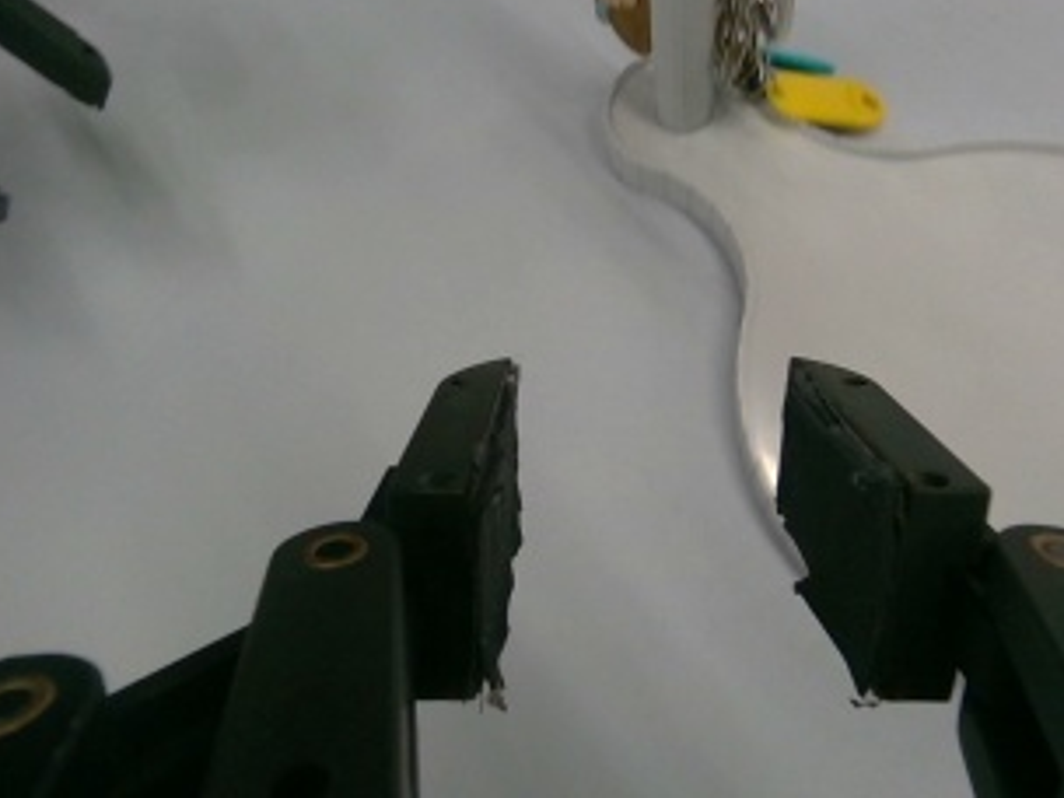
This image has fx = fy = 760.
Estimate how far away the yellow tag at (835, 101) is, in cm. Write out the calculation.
True span ≈ 4.2 cm
Edge pixels: (767, 90), (885, 110)
Span in pixels = √((885 - 767)² + (110 - 90)²) = 120 px
Distance from the camera = focal length × true span / span in pixels = 760 × 4.2 / 120 = 26.6 cm
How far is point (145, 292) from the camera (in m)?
0.289
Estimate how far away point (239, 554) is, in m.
0.243
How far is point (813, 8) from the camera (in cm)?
29.8
